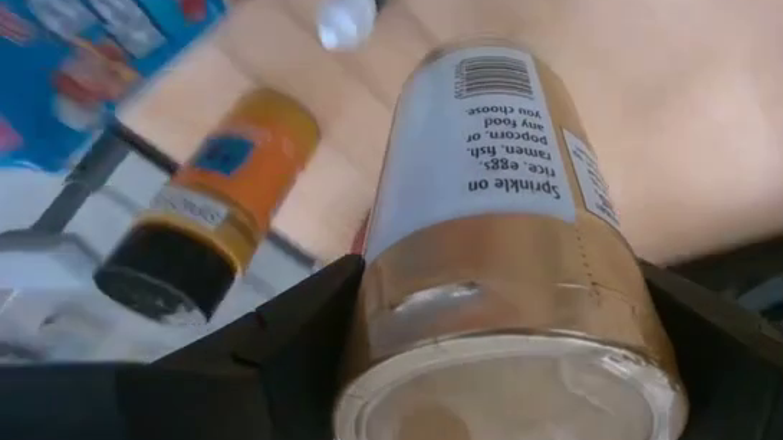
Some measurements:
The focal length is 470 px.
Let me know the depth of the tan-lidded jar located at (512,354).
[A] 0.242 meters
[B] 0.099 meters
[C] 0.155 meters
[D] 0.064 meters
[D] 0.064 meters
